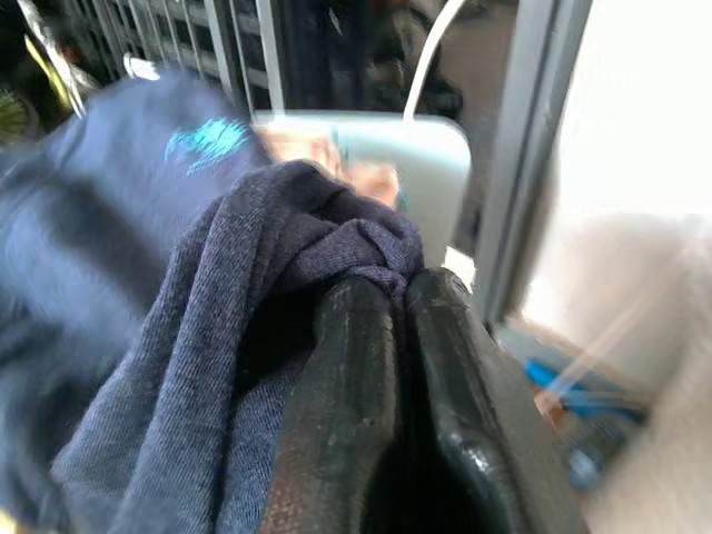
the spot at (504, 279) distance from lens: 0.920 metres
the navy garment at (223, 334) vs the spot at (504, 177) nearer: the navy garment at (223, 334)
distance from camera to the spot at (551, 276): 0.897 metres
